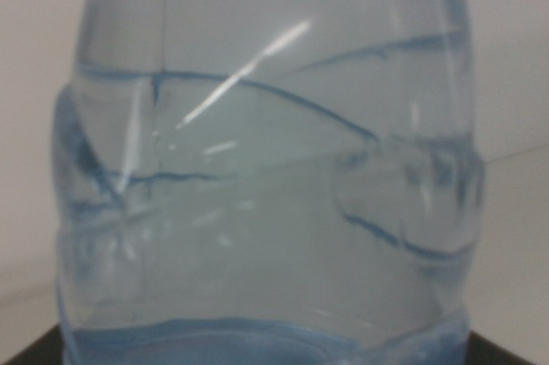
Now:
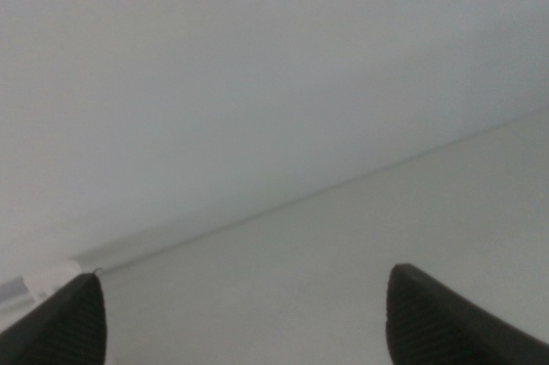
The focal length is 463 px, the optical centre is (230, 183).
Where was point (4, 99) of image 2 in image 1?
out of view
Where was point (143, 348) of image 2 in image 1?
out of view
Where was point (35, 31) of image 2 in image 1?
out of view
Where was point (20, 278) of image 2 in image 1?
out of view
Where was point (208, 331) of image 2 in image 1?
out of view
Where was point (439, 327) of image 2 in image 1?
on the gripper
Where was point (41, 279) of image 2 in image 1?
out of view
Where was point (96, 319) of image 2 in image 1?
on the gripper
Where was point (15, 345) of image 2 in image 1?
on the gripper
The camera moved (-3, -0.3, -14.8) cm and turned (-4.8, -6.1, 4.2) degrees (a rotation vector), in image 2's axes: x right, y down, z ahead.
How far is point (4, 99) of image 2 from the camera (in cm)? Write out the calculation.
Same point in image 1: out of view, so can't triangulate
Estimated depth ≈ 47.4 cm
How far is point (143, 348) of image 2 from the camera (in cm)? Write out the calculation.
Same point in image 1: out of view, so can't triangulate
Estimated depth ≈ 55.6 cm
